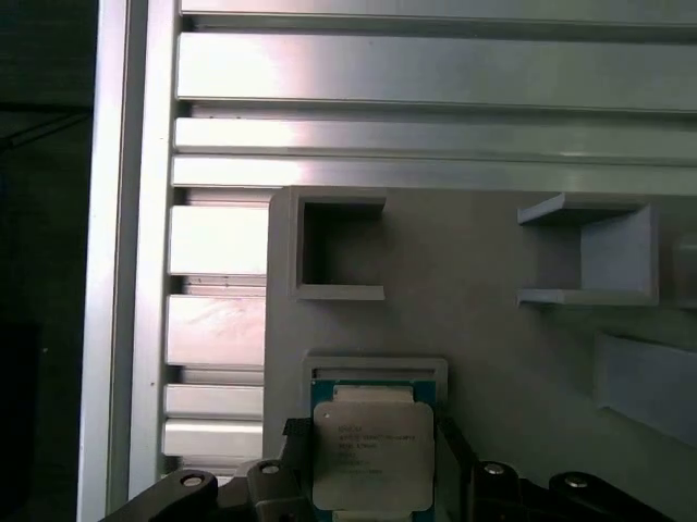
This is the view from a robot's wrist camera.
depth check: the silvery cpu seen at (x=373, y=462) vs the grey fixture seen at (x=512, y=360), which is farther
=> the grey fixture
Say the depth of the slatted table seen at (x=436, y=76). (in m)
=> 0.196m
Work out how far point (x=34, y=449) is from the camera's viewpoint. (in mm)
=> 1018mm
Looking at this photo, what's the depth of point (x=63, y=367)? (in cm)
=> 102.7cm
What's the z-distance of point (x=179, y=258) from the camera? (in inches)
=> 7.6in
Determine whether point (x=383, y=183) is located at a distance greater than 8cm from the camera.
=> yes
